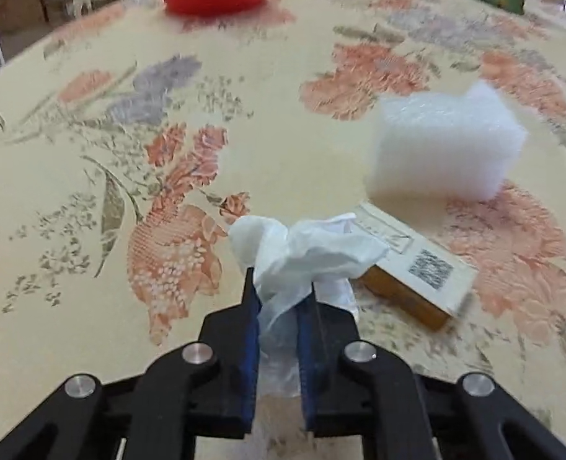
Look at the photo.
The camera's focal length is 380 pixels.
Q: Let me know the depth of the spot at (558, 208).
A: Estimated at 20.1 cm.
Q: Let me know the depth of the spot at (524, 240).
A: Estimated at 18.5 cm.
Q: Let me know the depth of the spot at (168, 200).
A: Estimated at 20.2 cm.
